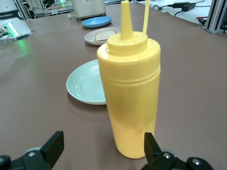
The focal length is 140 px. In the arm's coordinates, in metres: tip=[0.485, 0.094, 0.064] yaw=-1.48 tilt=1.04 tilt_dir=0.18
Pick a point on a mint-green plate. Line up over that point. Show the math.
Mint-green plate: at (85, 85)
Where the gripper would land: (113, 161)
Gap right in the picture ≈ -0.075 m
Gap up in the picture ≈ 0.200 m
Picture right, in the arm's axes = (cos(yaw), sin(yaw)) = (cos(-1.48), sin(-1.48)) = (0.091, -0.996)
Picture up, in the arm's axes = (-sin(yaw), cos(yaw)) = (0.996, 0.091)
Move = gap right * picture right + gap up * picture up = -0.075 * (0.091, -0.996) + 0.200 * (0.996, 0.091) = (0.192, 0.093) m
New position = tip + move = (0.485, 0.094) + (0.192, 0.093) = (0.677, 0.187) m
Distance to move = sqrt(0.192^2 + 0.093^2) = 0.213 m
Lined up to begin with (within 0.02 m)? 0.213 >= 0.02, so no
